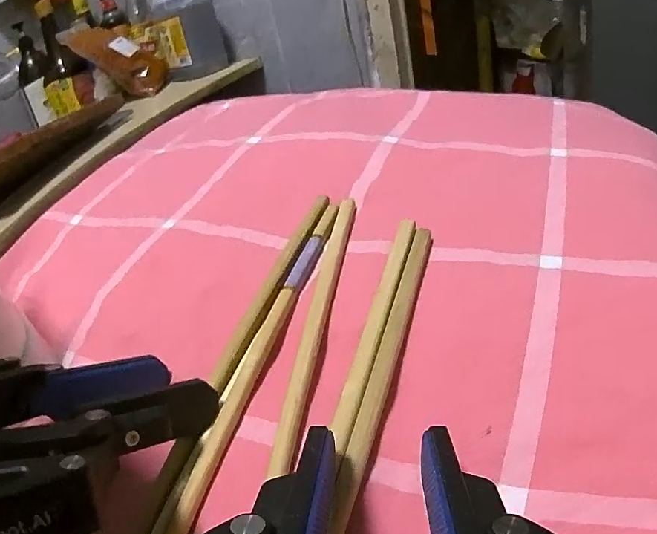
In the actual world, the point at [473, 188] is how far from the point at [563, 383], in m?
0.127 m
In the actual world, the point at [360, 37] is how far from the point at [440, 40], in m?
0.663 m
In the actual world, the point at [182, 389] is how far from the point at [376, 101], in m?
0.292 m
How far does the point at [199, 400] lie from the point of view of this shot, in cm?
14.9 cm
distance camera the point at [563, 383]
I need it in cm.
13.7 cm
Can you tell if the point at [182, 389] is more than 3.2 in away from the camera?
Yep
